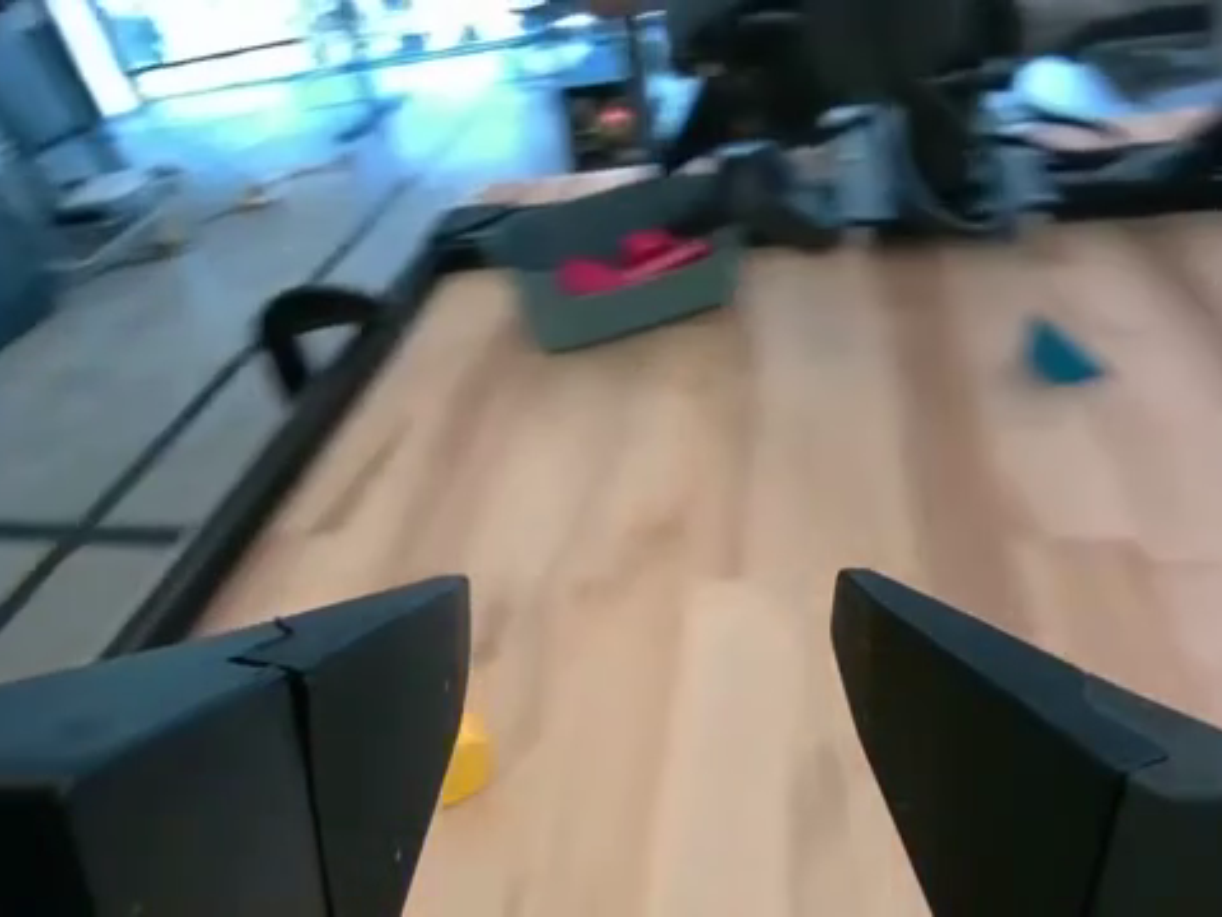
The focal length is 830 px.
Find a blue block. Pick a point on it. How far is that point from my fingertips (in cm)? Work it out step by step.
Where the fingertips would meet: pixel (650, 611), depth ≈ 11.0 cm
Blue block: pixel (1060, 360), depth ≈ 40.9 cm
Ahead = object depth - fingertip depth = 40.9 - 11.0 = 29.9 cm
Right of the fingertips ≈ 23.3 cm
Down from the fingertips ≈ -7.2 cm
Straight-line distance = √(ahead² + right² + down²) = √(29.9² + 23.3² + (-7.2)²) = 38.6 cm
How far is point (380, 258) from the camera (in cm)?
288.7
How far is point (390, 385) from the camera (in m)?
0.530
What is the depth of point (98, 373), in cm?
259.9
